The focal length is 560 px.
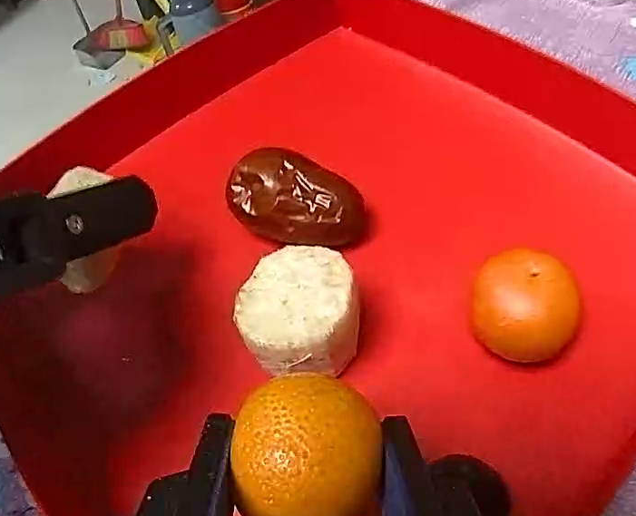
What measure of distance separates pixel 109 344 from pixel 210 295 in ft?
0.13

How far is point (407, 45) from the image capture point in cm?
25.9

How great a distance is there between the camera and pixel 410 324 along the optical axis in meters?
0.17

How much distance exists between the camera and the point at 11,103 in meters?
2.05

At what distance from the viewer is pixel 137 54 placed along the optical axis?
6.637 ft

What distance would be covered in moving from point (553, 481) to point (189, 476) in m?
0.10

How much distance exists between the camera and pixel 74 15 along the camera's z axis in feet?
8.45

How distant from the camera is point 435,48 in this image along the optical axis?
9.63 inches

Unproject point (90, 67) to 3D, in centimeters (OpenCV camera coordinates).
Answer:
(-93.1, -79.6, 207.1)

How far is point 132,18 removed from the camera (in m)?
2.12

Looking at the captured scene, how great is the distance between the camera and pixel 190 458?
0.15m

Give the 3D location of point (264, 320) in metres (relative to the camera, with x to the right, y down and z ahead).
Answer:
(-0.014, 0.017, 0.146)

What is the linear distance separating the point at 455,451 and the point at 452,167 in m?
0.11

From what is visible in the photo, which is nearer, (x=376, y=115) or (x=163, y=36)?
(x=376, y=115)

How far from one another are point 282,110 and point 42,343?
14.5 cm

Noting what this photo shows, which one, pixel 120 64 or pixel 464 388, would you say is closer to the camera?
pixel 464 388

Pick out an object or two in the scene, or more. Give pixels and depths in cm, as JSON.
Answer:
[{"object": "small orange", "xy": [525, 305], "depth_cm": 14.5}, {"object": "red tray", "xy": [628, 169], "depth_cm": 19.8}]

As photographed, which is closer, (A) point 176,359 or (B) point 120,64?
(A) point 176,359
